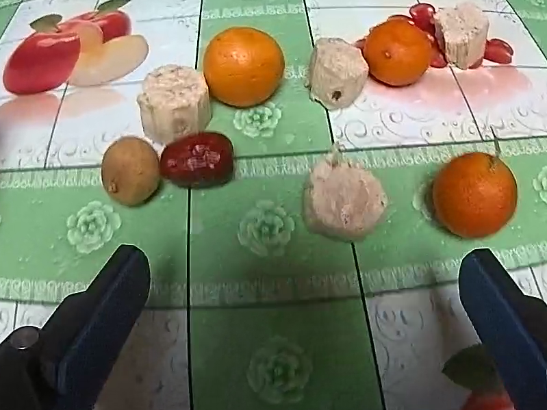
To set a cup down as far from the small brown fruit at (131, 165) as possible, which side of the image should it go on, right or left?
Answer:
right
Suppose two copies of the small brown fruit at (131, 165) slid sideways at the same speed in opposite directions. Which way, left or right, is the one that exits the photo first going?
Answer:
left
